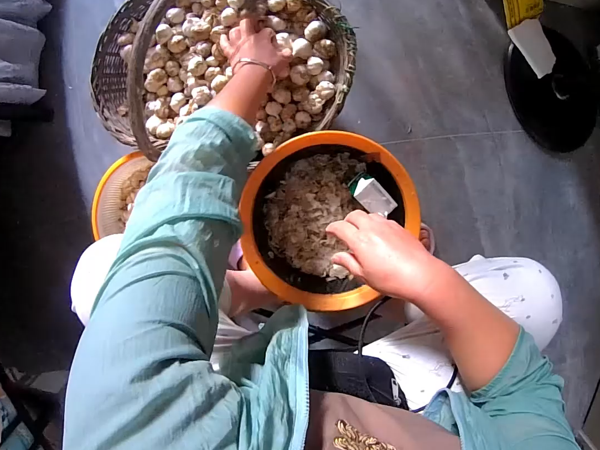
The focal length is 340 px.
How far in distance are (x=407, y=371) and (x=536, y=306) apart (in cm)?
19.2

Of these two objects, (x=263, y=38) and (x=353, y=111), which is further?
(x=353, y=111)

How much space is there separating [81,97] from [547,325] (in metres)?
1.059

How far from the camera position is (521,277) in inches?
14.23

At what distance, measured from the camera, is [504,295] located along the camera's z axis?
35.8 cm

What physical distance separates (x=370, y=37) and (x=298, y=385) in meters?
0.706

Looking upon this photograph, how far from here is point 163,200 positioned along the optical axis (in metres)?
0.266

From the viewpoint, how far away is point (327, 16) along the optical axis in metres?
0.514

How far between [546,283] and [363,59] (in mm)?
578

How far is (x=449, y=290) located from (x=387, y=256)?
7.5 cm

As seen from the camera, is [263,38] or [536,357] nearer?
[536,357]

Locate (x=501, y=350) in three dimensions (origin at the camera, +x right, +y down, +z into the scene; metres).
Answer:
(0.220, 0.132, 0.305)

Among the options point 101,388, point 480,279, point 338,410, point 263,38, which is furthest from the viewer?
point 263,38

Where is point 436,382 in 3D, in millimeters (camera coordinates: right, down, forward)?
(179, 204, 386)

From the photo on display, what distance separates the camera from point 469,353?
30.8cm

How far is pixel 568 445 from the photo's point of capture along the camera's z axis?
188 millimetres

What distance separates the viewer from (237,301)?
0.558 m

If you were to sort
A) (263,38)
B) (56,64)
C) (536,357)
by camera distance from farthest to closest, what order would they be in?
(56,64)
(263,38)
(536,357)

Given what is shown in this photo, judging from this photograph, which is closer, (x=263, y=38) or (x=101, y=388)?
(x=101, y=388)

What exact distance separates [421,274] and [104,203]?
633 mm

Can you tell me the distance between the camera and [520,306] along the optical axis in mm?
343

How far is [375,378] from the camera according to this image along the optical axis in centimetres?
39.3

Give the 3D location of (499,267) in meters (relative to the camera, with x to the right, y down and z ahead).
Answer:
(0.264, 0.051, 0.393)
